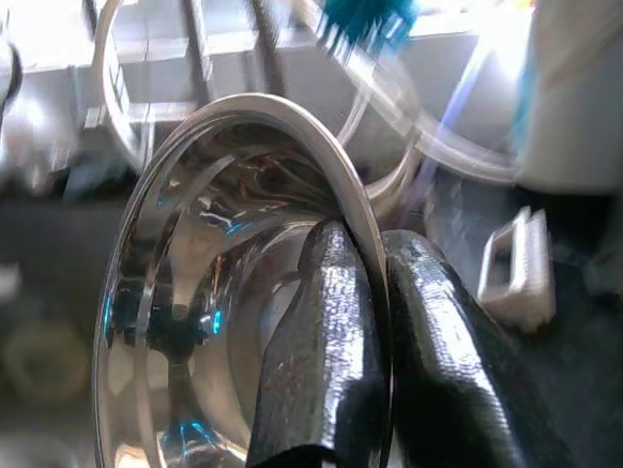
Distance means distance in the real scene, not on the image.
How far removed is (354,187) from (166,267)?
11.3 centimetres

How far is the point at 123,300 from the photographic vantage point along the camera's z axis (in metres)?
0.17

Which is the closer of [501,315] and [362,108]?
[501,315]

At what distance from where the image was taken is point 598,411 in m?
0.17

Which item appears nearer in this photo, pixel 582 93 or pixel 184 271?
pixel 184 271

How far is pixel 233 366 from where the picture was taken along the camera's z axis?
160 millimetres

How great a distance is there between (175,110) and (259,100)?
338 mm

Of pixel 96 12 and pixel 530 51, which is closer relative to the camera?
pixel 530 51

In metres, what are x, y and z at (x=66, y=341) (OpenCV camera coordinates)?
(-0.291, 0.127, 0.503)

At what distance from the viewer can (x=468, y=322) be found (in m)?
0.06

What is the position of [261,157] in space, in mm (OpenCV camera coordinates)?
(-16, -25, 140)

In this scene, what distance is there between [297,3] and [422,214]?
183 mm

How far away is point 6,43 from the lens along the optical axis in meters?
0.46

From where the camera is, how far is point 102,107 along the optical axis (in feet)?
1.37

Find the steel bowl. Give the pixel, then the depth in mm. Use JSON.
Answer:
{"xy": [188, 311], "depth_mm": 170}

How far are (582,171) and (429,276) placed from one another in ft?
0.89

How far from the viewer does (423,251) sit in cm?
7.7

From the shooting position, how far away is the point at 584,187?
28.8 centimetres
